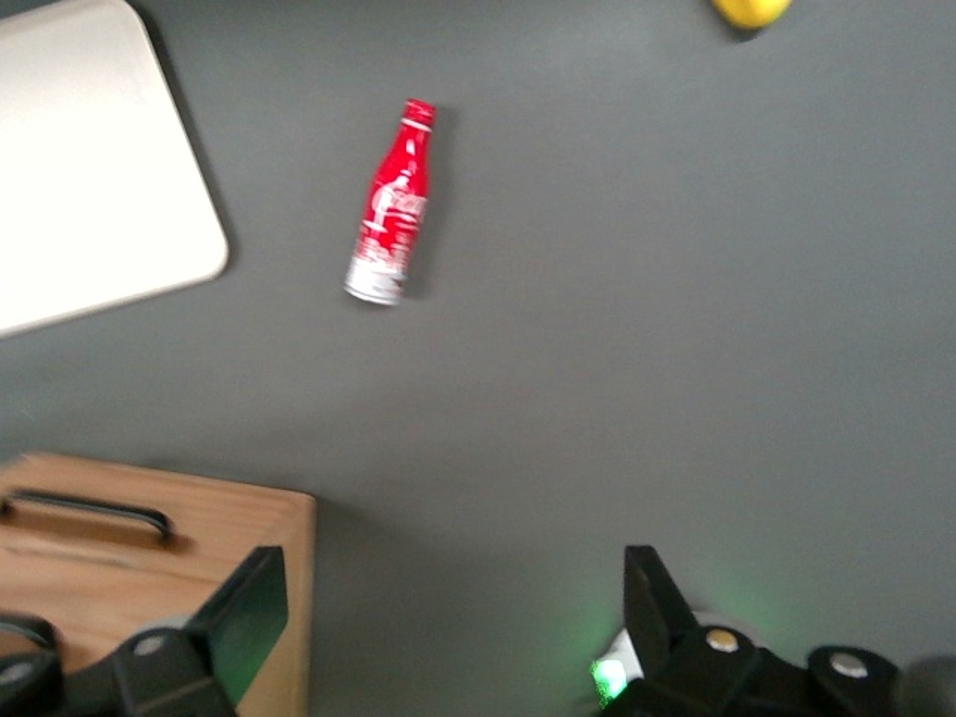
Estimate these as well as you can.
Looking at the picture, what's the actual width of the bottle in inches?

2.1 inches.

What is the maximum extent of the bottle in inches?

7.5 inches.

